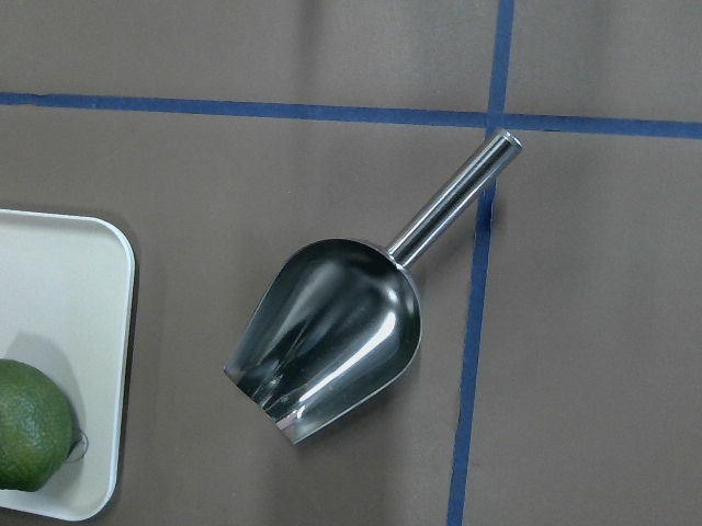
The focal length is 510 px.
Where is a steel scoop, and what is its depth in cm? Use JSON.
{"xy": [332, 333], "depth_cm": 32.1}
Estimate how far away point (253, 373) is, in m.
0.336
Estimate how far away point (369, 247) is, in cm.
29.7
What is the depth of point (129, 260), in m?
0.364
